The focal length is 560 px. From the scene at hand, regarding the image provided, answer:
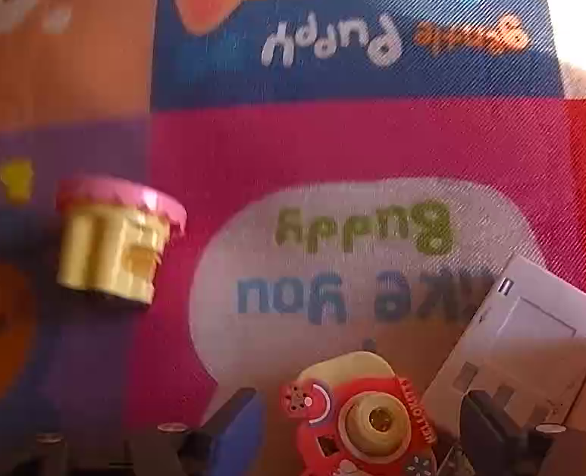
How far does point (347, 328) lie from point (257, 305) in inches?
1.49

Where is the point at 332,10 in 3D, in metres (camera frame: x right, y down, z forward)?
(0.017, -0.109, 0.254)

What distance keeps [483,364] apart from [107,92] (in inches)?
8.18

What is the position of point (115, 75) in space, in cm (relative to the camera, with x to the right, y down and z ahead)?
(-8.8, -7.9, 25.9)

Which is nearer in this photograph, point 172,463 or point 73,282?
point 172,463

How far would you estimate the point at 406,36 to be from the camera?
0.249 meters

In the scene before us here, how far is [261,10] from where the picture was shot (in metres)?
0.257

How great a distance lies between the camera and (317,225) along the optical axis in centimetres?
24.2

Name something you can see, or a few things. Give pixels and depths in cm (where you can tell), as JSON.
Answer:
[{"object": "white card", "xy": [519, 339], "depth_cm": 19.2}, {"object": "red toy-camera charm", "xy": [360, 430]}]

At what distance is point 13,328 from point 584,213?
26.2 centimetres

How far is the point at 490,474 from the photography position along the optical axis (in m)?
0.099

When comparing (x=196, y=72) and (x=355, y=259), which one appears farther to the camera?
(x=196, y=72)

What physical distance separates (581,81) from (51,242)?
0.854ft

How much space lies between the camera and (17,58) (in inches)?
10.59

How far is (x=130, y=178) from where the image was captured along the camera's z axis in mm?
252

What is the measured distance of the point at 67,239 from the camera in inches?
8.02

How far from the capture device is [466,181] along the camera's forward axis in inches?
9.42
